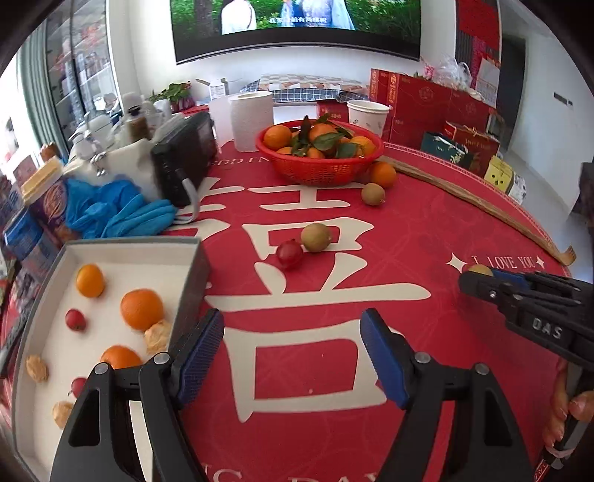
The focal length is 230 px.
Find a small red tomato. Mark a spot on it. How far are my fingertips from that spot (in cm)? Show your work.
Where the fingertips would meet: pixel (290, 312), depth: about 13.1 cm
Small red tomato: pixel (289, 253), depth: about 18.2 cm
Ahead = object depth - fingertip depth = 18.2 - 13.1 = 5.1 cm
Right of the fingertips: about -0.1 cm
Down from the fingertips: about -3.5 cm
Straight-line distance = sqrt(ahead^2 + right^2 + down^2) = sqrt(5.1^2 + (-0.1)^2 + (-3.5)^2) = 6.2 cm
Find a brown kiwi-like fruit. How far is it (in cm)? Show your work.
Location: (316, 238)
Edge pixels: (301, 240), (330, 234)
Apparent size = sqrt((330 - 301)^2 + (240 - 234)^2) = 30 px
True size: about 2.5 cm
Depth = focal length * true size / apparent size = 230 * 2.5 / 30 = 19.2 cm
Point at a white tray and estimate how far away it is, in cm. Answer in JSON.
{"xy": [172, 266], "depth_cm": 19.5}
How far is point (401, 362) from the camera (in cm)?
7.0
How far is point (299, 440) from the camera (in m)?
0.105
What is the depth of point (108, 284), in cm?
18.0
